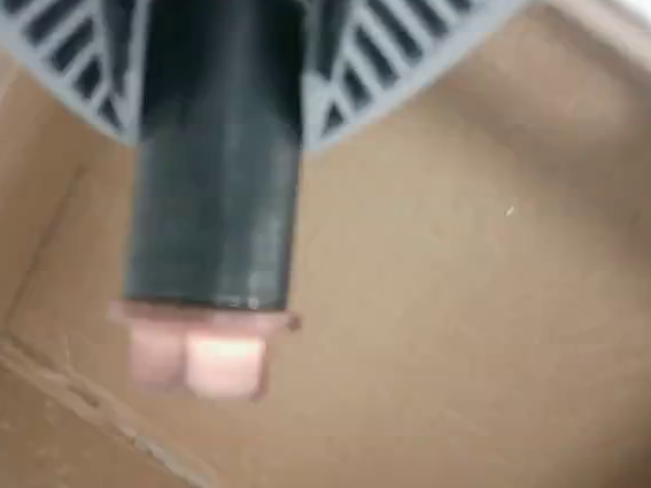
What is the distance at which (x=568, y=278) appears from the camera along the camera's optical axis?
202 mm

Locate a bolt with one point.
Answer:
(207, 361)

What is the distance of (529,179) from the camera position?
0.195m

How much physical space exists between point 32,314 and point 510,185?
0.208 m

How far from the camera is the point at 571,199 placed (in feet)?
0.637

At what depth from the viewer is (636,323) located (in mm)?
203

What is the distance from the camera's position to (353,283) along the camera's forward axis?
0.214 metres

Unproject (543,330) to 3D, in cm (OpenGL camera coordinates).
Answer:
(8.9, -3.5, -20.8)

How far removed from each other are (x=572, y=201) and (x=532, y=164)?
0.070 ft

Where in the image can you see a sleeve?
[212, 165]

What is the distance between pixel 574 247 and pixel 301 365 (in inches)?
4.78

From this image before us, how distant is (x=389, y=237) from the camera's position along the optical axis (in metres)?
0.208

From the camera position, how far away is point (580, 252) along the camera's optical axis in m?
0.199

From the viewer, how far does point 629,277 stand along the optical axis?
0.199 meters

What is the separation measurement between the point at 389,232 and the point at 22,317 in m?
0.163

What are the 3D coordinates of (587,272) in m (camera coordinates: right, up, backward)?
(0.103, -0.011, -0.201)
